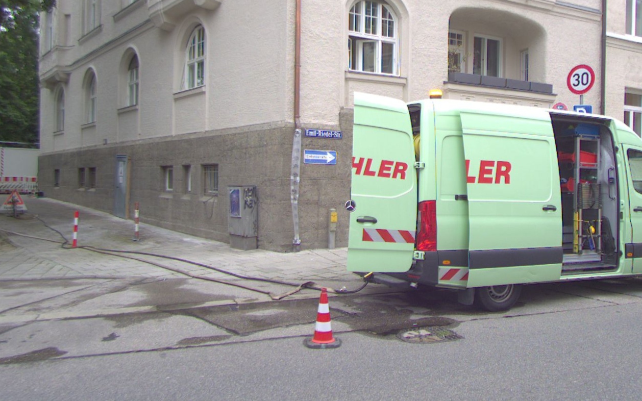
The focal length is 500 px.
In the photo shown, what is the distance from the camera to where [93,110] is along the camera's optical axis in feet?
70.0

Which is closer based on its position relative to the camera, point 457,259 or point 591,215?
point 457,259

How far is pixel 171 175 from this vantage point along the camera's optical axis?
50.6ft

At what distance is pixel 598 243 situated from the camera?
23.6 feet

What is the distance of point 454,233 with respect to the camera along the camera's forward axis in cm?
599

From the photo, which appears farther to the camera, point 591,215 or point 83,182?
point 83,182

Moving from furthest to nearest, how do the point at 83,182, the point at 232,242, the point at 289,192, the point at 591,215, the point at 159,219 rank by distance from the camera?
1. the point at 83,182
2. the point at 159,219
3. the point at 232,242
4. the point at 289,192
5. the point at 591,215

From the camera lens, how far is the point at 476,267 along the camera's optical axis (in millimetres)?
5948

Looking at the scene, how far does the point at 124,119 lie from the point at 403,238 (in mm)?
15543

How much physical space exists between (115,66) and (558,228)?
1780 cm

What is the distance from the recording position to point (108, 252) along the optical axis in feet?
37.4

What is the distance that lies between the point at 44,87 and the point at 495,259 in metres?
28.6

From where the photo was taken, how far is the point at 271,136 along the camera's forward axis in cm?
1136

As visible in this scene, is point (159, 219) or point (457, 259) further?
point (159, 219)

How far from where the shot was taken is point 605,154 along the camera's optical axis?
283 inches

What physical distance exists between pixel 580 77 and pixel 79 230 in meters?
13.6

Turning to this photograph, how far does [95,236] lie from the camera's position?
1393 cm

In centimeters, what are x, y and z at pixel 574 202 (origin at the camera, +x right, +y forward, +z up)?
(369, 714, -3)

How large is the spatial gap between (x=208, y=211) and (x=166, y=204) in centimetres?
275

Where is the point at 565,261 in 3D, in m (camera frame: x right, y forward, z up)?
(3.45, 6.94, -0.83)

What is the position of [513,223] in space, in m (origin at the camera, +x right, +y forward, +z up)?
(2.39, 6.13, -0.27)

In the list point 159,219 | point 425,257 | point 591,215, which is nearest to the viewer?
point 425,257

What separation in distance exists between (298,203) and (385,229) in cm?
571
